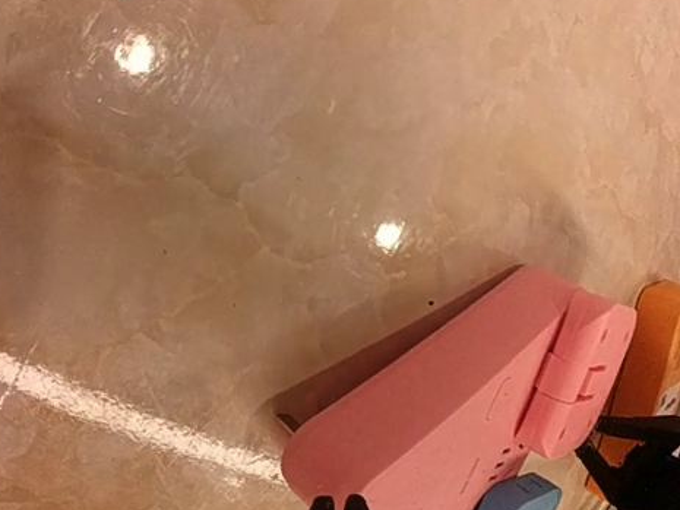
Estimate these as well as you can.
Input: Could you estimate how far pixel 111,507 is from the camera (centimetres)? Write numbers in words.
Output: fourteen centimetres
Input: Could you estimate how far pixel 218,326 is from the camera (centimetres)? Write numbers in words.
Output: fifteen centimetres
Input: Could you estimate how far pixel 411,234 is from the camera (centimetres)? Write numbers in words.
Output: eighteen centimetres
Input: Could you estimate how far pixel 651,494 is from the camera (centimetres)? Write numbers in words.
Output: twenty-four centimetres
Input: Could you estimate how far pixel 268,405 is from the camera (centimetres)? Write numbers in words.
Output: sixteen centimetres
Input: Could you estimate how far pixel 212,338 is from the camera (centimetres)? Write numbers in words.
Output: fifteen centimetres
